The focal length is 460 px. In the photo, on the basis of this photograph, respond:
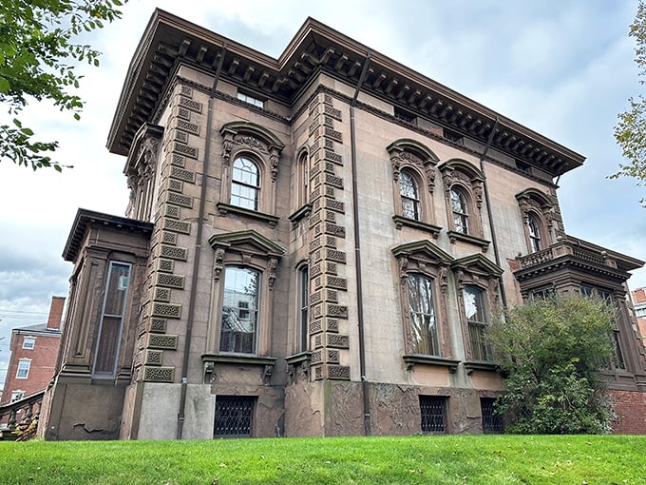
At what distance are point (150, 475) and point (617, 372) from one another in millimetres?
17482

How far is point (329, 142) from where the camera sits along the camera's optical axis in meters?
15.6

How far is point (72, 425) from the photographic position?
1239cm

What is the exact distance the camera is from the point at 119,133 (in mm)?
20797

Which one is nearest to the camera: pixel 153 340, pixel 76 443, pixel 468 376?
pixel 76 443

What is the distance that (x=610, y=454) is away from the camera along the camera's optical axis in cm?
991

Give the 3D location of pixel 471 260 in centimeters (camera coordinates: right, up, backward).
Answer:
(552, -65, -1723)

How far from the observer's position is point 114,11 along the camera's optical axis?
7.12 meters

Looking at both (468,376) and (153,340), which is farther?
(468,376)

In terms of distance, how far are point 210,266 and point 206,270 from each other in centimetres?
18

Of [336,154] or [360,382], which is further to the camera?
[336,154]

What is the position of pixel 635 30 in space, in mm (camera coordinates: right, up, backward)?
(10350, 7010, -15391)

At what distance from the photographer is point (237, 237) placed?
14.5 m

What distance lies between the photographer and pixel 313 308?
1366 centimetres

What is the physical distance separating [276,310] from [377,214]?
15.3 ft

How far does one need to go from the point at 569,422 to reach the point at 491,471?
7117 millimetres

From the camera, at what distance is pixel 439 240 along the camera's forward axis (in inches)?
680

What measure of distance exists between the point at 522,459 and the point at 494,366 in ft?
23.6

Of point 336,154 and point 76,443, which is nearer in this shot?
point 76,443

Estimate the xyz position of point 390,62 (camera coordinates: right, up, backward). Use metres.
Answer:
(2.55, 6.77, -17.45)

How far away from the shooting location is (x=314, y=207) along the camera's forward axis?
14.9 meters

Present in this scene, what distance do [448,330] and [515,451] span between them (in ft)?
20.8

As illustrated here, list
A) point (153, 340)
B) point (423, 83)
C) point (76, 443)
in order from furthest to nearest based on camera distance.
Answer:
point (423, 83) → point (153, 340) → point (76, 443)
